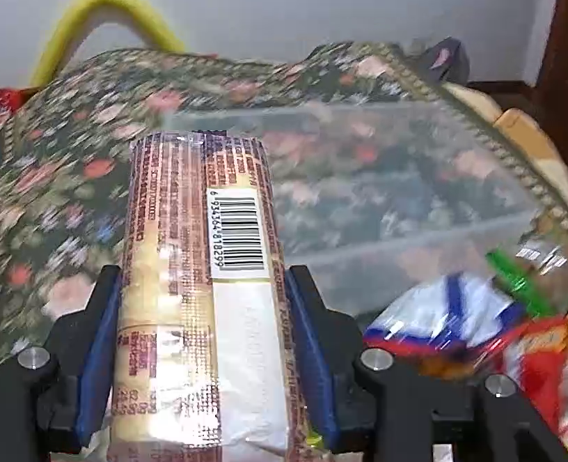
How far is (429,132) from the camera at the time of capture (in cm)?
39.3

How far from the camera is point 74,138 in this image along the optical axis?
432mm

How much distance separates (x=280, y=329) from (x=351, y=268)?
0.486ft

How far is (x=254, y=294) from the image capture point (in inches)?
4.09

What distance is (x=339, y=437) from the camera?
7.1cm

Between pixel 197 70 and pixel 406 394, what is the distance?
0.702m

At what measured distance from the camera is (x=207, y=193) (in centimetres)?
12.1

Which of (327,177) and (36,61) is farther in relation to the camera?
(36,61)

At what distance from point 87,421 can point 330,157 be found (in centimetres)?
35.4

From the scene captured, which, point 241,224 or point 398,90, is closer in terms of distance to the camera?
point 241,224

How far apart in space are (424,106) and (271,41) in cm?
125.9

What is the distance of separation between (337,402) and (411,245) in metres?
0.181

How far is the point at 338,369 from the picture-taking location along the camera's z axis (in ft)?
0.272

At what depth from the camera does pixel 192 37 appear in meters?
1.365

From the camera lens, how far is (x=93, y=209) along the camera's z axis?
1.087 feet

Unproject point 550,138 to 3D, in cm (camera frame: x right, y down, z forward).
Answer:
(144.7, -42.0, 193.1)

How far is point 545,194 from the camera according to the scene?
403 mm

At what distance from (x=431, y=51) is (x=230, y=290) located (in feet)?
5.694

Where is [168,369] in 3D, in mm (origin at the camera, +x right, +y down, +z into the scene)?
(-24, 31, 87)

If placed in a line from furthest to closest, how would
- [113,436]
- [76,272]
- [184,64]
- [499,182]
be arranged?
1. [184,64]
2. [499,182]
3. [76,272]
4. [113,436]

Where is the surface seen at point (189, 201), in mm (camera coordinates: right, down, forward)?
(-26, -8, 118)

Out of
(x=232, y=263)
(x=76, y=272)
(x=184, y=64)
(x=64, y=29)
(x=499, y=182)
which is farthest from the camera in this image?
(x=64, y=29)
